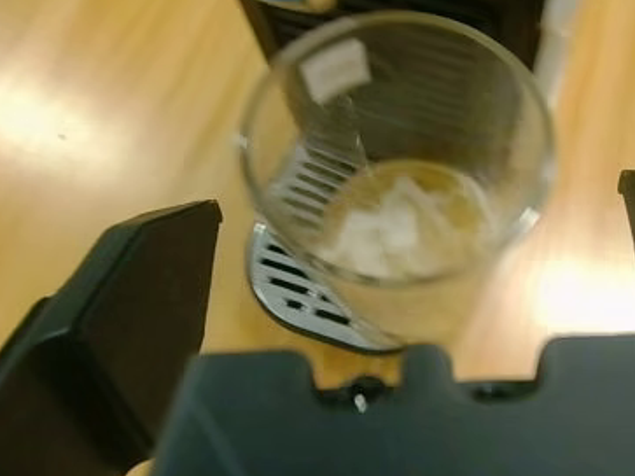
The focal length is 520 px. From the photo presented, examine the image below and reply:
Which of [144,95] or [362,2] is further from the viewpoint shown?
[144,95]

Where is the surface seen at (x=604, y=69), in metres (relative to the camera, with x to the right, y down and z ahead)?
(0.141, -0.084, 0.237)

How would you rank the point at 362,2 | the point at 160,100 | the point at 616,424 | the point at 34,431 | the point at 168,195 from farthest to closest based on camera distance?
the point at 160,100 → the point at 168,195 → the point at 362,2 → the point at 34,431 → the point at 616,424

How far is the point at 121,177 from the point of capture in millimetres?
262

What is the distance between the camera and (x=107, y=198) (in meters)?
0.26

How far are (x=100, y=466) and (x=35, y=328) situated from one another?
0.95 inches

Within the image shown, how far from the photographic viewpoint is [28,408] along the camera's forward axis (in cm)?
7.5

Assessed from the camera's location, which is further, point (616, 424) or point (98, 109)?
point (98, 109)

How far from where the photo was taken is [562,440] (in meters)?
0.04

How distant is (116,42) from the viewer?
0.30m

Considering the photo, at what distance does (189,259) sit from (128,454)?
3.6 cm

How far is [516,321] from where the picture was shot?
199 millimetres

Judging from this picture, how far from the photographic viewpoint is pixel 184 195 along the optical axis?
25.2cm

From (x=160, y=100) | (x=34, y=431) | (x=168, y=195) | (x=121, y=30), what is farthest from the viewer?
(x=121, y=30)

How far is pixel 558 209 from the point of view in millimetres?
214

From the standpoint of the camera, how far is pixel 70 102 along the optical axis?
0.937 ft

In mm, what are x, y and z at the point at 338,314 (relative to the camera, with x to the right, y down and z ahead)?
(8, 28, 190)

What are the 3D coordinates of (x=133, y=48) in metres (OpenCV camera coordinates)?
(-0.093, -0.099, 0.294)

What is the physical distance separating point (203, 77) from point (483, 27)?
18.1cm

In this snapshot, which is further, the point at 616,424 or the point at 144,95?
the point at 144,95

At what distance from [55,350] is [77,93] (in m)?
0.24

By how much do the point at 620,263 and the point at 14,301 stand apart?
0.26 m

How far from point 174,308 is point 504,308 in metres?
0.14
